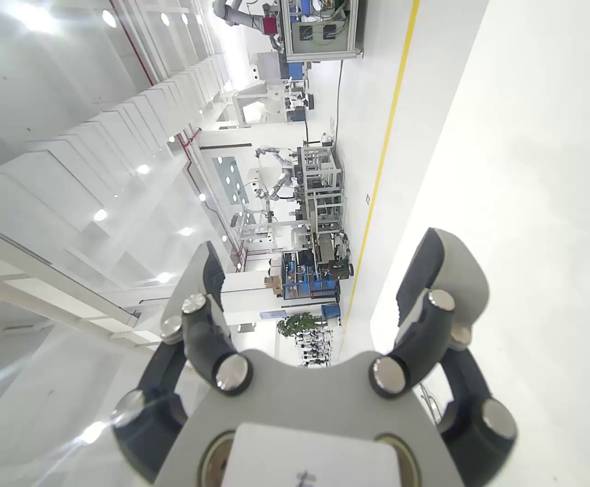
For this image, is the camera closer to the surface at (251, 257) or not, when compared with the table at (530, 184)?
no
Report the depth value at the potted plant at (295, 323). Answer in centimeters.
around 588.5cm
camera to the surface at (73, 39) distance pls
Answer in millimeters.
around 3483mm
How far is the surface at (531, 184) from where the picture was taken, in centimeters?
around 19.8cm
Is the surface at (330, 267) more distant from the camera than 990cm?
no
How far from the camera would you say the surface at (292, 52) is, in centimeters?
around 247.8cm
